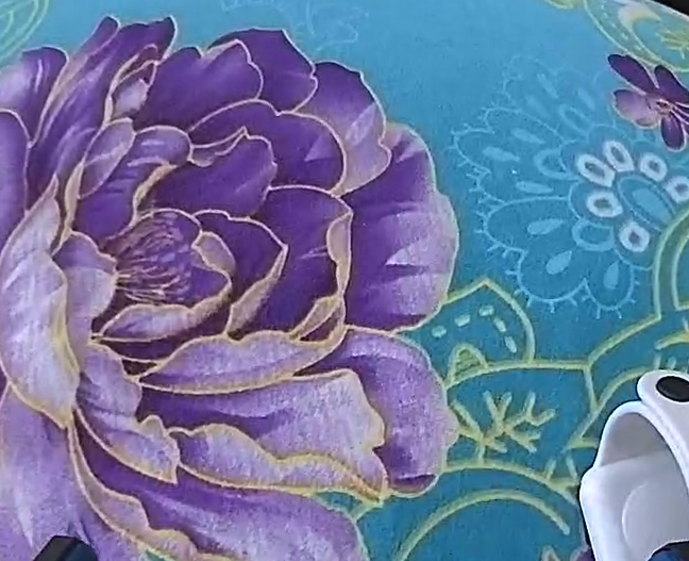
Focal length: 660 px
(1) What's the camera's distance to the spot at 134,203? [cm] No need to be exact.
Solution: 19
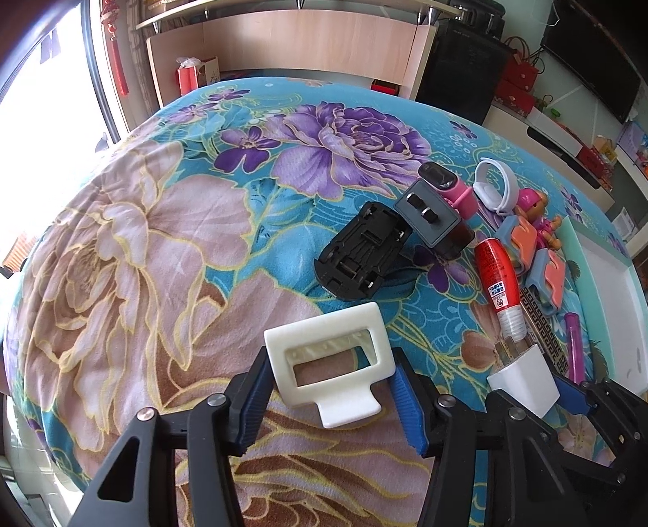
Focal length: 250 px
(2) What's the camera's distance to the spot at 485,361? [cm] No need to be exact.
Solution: 13
